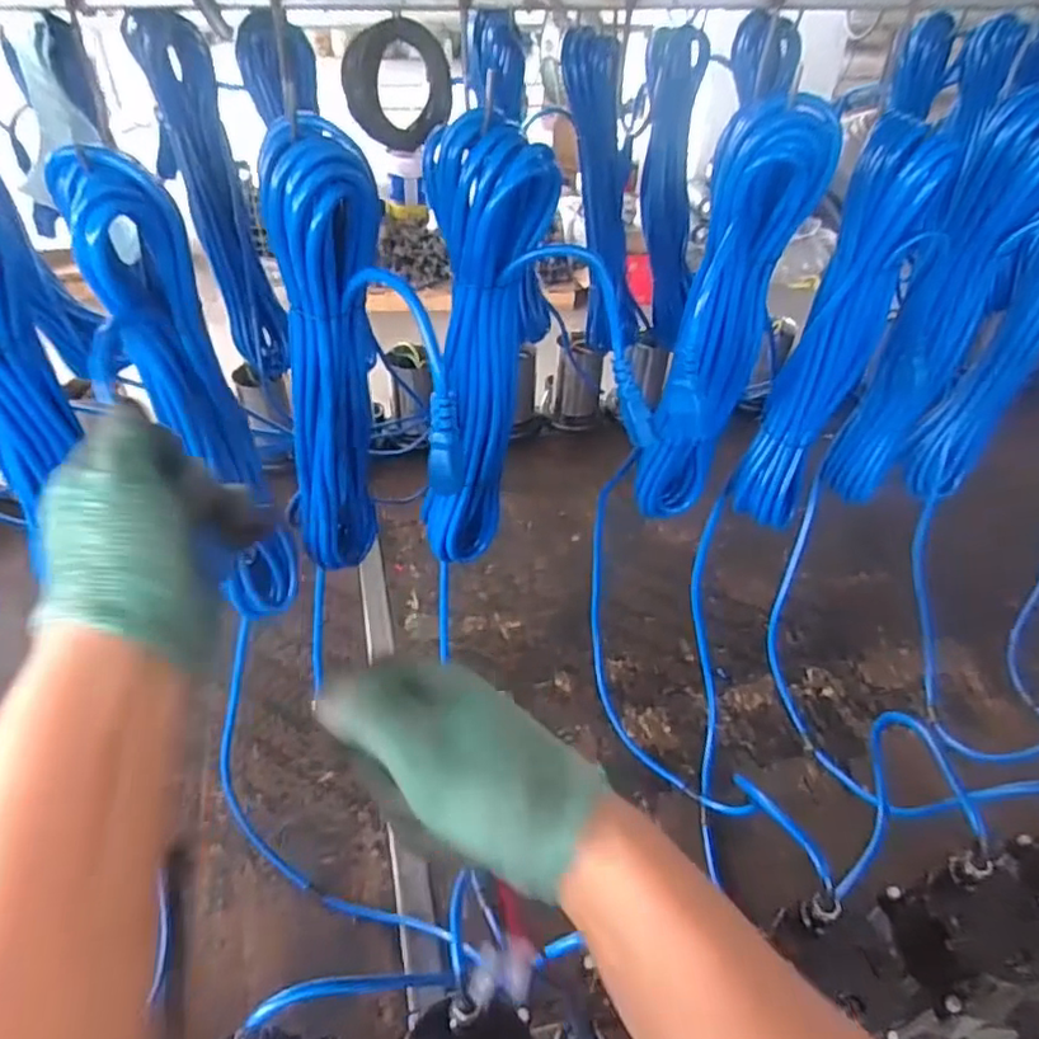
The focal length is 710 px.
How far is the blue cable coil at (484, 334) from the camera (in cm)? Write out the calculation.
Endpoints: (478, 109), (478, 556)
Real size ≈ 32.1 cm
Apparent size = 556 − 109 = 447 px
Depth = focal length × real size ÷ apparent size = 710 × 32.1 ÷ 447 = 51.0 cm
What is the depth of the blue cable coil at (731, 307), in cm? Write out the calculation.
Endpoints: (809, 96), (641, 513)
Real size ≈ 34.5 cm
Apparent size = √((809 − 641)² + (513 − 96)²) = 450 px
Depth = focal length × real size ÷ apparent size = 710 × 34.5 ÷ 450 = 54.4 cm
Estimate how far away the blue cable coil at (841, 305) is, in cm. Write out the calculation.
Endpoints: (925, 125), (768, 526)
Real size ≈ 35.1 cm
Apparent size = √((925 − 768)² + (526 − 125)²) = 431 px
Depth = focal length × real size ÷ apparent size = 710 × 35.1 ÷ 431 = 57.8 cm
